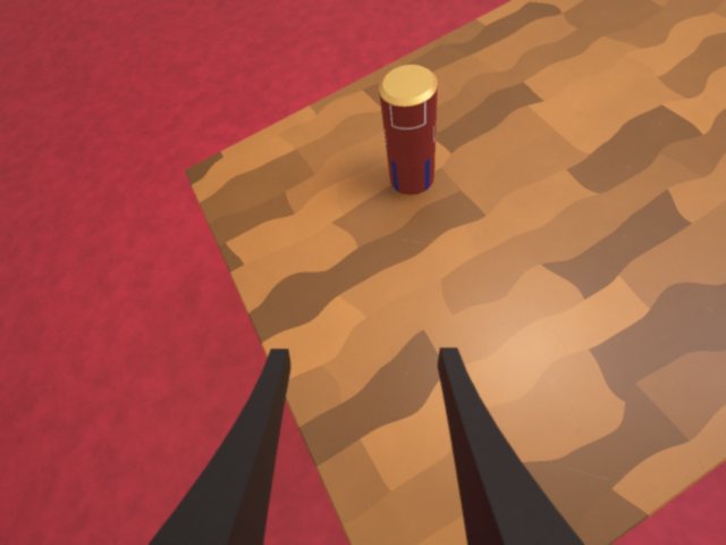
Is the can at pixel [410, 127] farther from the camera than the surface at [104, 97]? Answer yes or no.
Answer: no
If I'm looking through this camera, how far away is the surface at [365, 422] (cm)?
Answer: 33.9cm
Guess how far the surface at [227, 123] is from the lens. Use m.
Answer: 1.599m
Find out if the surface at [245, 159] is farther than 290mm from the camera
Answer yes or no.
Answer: yes
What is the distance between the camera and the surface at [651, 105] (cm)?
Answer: 45.1cm
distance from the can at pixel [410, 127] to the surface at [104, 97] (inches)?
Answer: 82.2in
